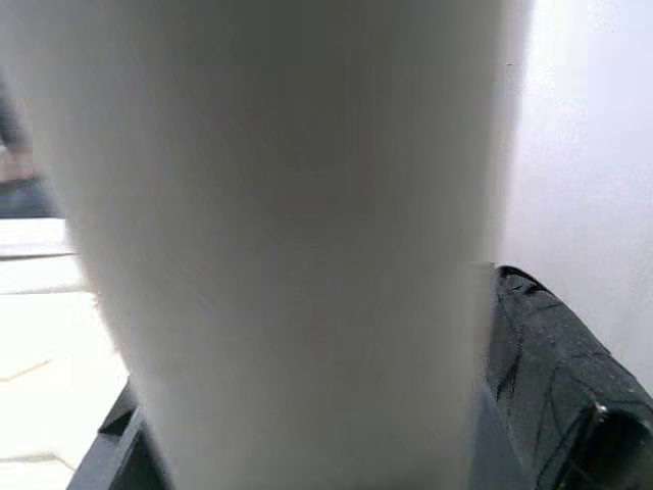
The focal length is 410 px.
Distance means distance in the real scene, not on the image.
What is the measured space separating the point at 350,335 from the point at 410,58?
34 mm

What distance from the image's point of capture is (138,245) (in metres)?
0.053

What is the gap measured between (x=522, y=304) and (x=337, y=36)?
55 mm

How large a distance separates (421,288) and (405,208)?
0.011 m

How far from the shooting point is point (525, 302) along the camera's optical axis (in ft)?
0.238

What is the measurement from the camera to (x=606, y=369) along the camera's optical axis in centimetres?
6.0

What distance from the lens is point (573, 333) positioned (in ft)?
0.218

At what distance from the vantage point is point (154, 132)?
0.154 feet

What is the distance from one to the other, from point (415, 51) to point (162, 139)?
30mm

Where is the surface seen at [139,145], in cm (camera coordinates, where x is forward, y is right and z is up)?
(4.8, -2.1, 1.1)

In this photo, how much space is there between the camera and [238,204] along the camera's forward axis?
5.0cm

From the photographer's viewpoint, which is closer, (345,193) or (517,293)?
(345,193)

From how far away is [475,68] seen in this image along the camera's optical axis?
4.8cm

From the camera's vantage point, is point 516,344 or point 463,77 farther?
point 516,344

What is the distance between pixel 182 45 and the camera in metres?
0.043

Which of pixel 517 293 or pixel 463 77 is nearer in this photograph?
pixel 463 77

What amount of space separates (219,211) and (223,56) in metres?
0.017

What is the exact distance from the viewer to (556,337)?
2.56 inches

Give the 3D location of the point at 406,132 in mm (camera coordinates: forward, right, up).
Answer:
(47, 9, 12)

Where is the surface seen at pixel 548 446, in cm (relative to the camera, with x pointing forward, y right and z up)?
(6.4, 3.5, -3.2)

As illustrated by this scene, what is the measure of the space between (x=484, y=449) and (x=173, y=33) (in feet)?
0.242
